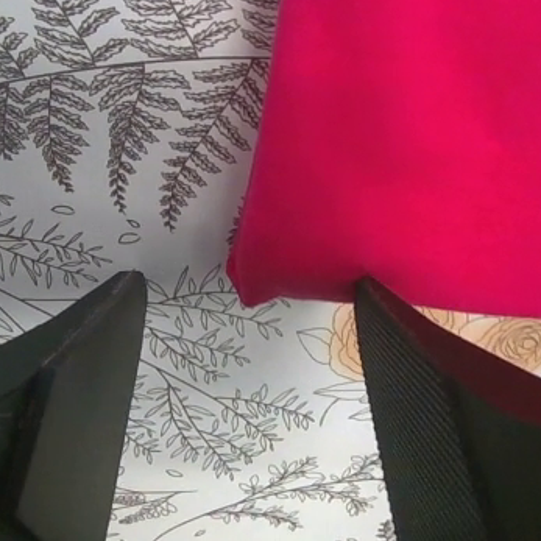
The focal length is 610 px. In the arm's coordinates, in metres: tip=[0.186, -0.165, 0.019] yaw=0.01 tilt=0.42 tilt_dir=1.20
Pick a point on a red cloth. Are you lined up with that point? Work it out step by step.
Red cloth: at (513, 116)
Spot straight below the gripper: (243, 286)
Offset right in the picture ≈ 0.058 m
Offset up in the picture ≈ 0.042 m
Picture right, in the arm's axes = (cos(yaw), sin(yaw)) = (cos(0.01), sin(0.01)) = (1.000, 0.010)
Picture up, in the arm's axes = (-sin(yaw), cos(yaw)) = (-0.010, 1.000)
Move = offset right * picture right + offset up * picture up = 0.058 * (1.000, 0.010) + 0.042 * (-0.010, 1.000) = (0.058, 0.043) m
New position = tip + move = (0.186, -0.165) + (0.058, 0.043) = (0.244, -0.122) m
Distance to move = sqrt(0.058^2 + 0.043^2) = 0.072 m
Lined up (within 0.02 m)? 0.072 >= 0.02, so no
